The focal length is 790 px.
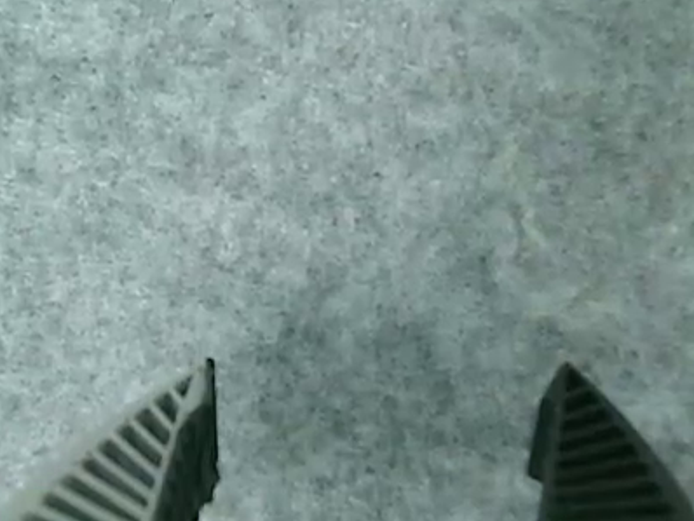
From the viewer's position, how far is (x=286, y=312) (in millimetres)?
147

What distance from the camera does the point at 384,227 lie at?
148mm

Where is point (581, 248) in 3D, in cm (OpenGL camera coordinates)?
(4.4, 0.2, -15.0)

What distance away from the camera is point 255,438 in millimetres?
146

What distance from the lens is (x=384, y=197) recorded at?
149 millimetres

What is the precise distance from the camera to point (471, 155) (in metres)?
0.150

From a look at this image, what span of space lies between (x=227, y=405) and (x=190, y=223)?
3.5 cm

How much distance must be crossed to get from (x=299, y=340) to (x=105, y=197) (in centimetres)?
4.5

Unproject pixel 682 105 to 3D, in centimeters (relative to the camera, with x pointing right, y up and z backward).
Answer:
(6.3, 2.9, -15.3)

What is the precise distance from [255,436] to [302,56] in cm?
7.2

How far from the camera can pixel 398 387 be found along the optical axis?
14.7 centimetres

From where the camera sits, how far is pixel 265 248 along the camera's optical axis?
147mm

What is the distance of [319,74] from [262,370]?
0.057m

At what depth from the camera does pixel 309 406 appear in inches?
5.76

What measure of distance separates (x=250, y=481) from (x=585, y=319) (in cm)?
6.9

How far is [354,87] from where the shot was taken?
149mm

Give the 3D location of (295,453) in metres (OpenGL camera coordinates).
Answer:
(-0.010, -0.036, -0.146)
